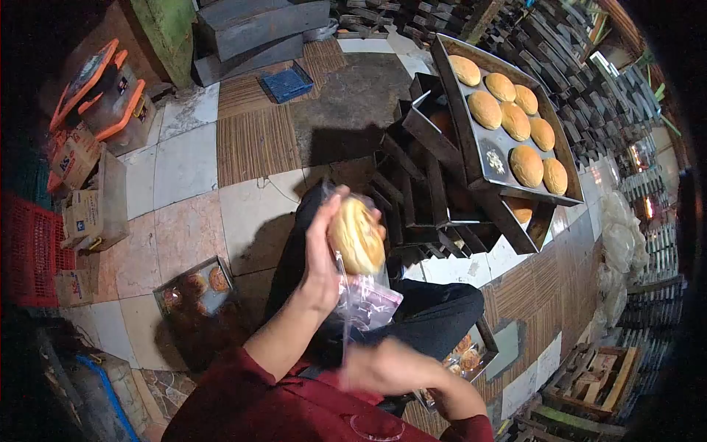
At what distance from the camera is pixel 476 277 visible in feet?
3.214

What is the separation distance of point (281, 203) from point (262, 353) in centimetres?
71.6

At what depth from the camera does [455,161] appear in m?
0.406

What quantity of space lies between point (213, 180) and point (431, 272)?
106.7 centimetres

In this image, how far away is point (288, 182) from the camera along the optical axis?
0.934 m

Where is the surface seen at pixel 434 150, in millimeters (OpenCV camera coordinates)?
(175, -144, 422)

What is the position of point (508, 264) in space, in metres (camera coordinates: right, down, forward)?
(0.893, 0.240, 1.017)

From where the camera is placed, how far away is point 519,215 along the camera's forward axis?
400 millimetres

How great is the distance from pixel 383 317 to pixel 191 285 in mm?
782

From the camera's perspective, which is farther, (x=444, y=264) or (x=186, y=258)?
(x=444, y=264)

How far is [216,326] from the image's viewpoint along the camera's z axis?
2.441 feet

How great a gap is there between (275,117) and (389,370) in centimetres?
110.9

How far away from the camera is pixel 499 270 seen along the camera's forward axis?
3.277 feet

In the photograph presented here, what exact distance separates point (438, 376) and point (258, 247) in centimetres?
80.7

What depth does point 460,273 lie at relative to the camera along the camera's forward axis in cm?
97.5

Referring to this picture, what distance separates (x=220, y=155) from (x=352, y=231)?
37.52 inches

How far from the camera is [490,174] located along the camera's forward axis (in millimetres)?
356

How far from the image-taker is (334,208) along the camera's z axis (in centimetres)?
25.7

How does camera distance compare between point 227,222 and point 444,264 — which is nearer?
point 227,222

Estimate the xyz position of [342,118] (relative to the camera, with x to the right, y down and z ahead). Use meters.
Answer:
(-0.034, -0.515, 1.041)
